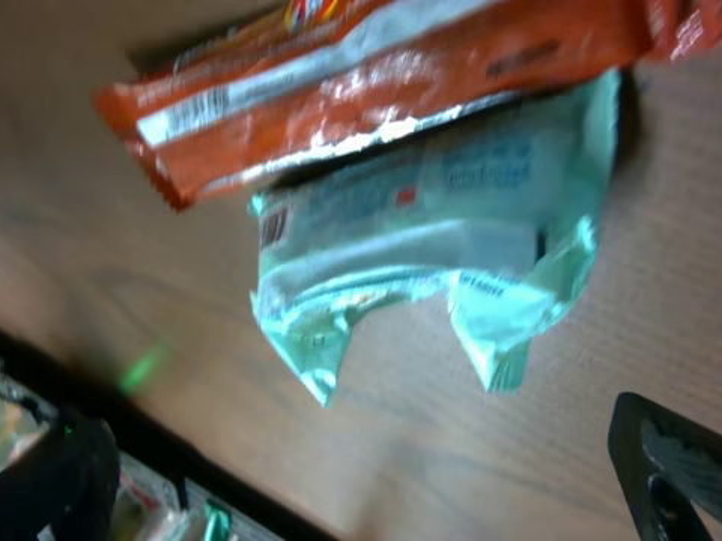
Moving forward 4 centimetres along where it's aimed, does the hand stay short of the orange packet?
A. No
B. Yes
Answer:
B
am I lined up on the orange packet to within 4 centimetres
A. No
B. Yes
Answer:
A
